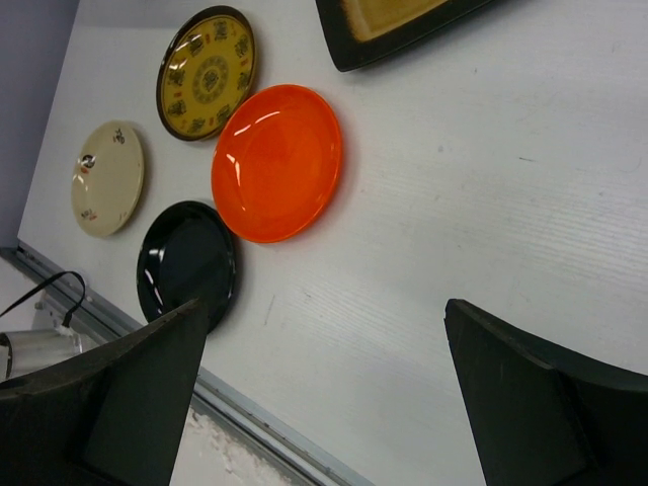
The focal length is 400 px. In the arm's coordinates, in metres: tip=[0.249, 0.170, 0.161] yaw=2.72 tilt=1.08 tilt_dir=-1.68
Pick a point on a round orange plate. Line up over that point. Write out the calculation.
Round orange plate: at (278, 162)
Going straight down, the gripper lands at: (441, 306)
Offset right in the picture ≈ -0.145 m
Offset up in the picture ≈ 0.137 m
Picture right, in the arm's axes = (cos(yaw), sin(yaw)) = (cos(2.72), sin(2.72)) = (-0.912, 0.409)
Picture up, in the arm's axes = (-sin(yaw), cos(yaw)) = (-0.409, -0.912)
Move = offset right * picture right + offset up * picture up = -0.145 * (-0.912, 0.409) + 0.137 * (-0.409, -0.912) = (0.076, -0.184) m
New position = tip + move = (0.249, 0.170) + (0.076, -0.184) = (0.325, -0.014) m
Distance to move = sqrt(0.076^2 + (-0.184)^2) = 0.199 m
Already lined up (within 0.02 m)? 0.199 >= 0.02, so no
